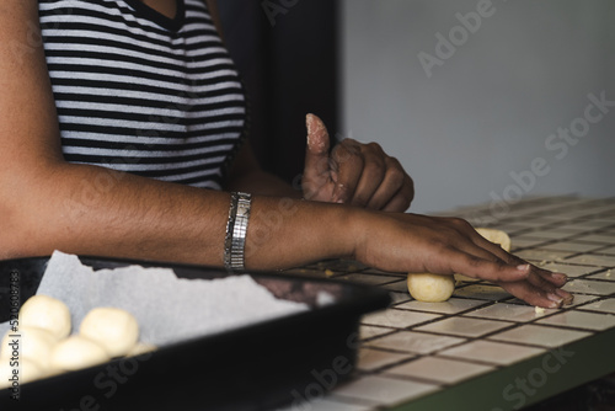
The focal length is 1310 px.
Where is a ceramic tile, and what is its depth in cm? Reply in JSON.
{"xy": [491, 352], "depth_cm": 95.4}
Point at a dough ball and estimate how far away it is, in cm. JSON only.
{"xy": [76, 355], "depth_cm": 86.4}
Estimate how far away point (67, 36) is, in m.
1.203
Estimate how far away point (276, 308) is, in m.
0.884
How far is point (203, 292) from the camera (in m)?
0.915
